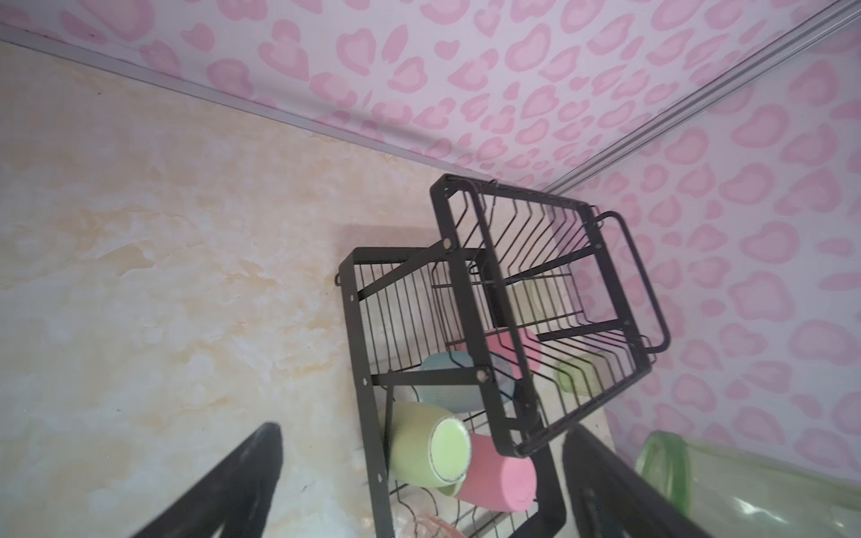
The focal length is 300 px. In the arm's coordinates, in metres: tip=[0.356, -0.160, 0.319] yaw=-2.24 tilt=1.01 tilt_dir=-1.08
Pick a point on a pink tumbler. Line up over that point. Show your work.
Pink tumbler: at (500, 483)
Spot straight below the gripper: (261, 425)
Gap right in the picture ≈ 0.235 m
Gap up in the picture ≈ -0.057 m
Picture right, in the arm's axes = (cos(yaw), sin(yaw)) = (cos(-2.24), sin(-2.24)) = (-0.620, -0.784)
Picture up, in the arm's axes = (-sin(yaw), cos(yaw)) = (0.784, -0.620)
Move = gap right * picture right + gap up * picture up = 0.235 * (-0.620, -0.784) + (-0.057) * (0.784, -0.620) = (-0.190, -0.149) m
New position = tip + move = (0.356, -0.160) + (-0.190, -0.149) = (0.166, -0.309) m
Length of the move = sqrt((-0.190)^2 + (-0.149)^2) = 0.241 m
Lined up before moving (within 0.02 m)? 0.241 >= 0.02, so no
